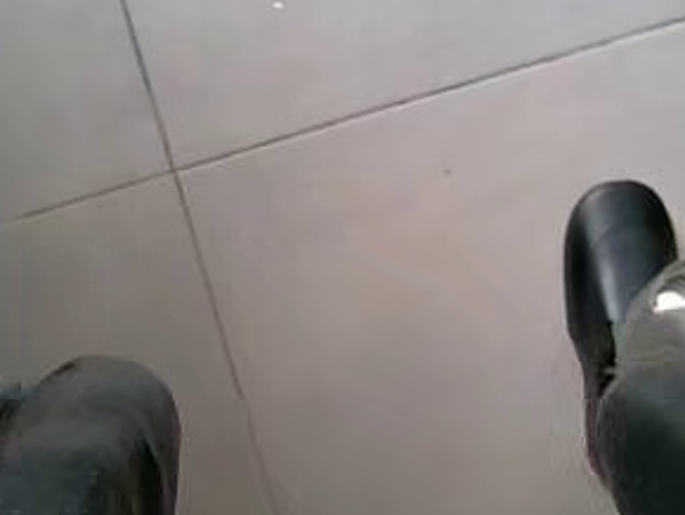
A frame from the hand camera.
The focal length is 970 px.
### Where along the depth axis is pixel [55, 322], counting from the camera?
64.6cm

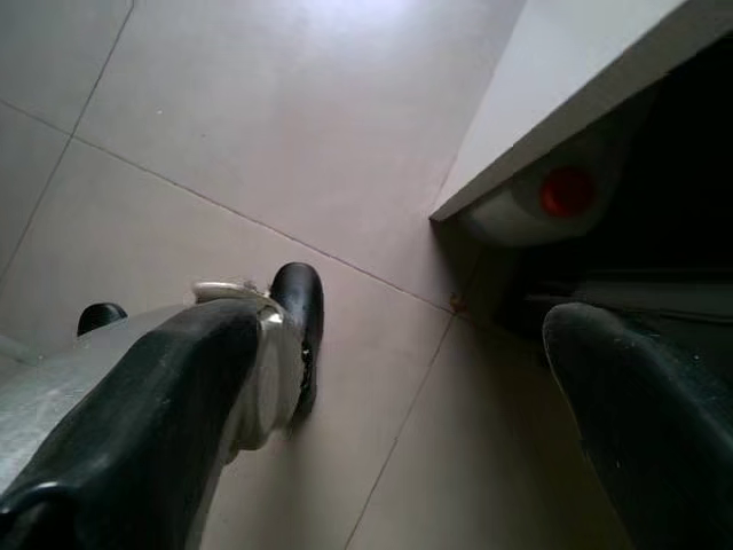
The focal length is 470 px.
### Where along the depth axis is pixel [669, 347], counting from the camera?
7.3cm

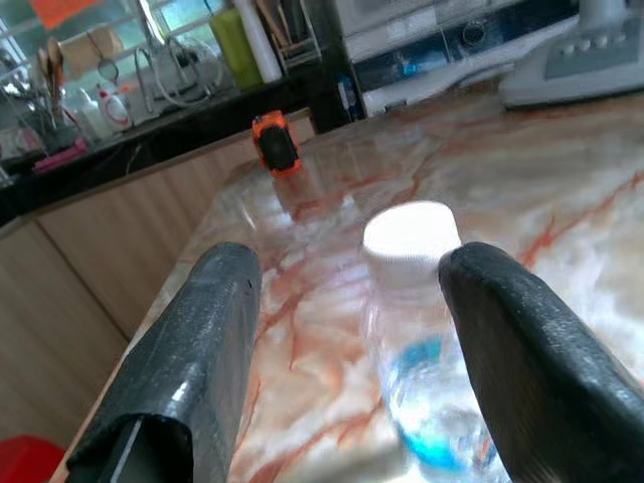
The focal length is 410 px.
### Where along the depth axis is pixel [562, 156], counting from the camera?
39.7cm

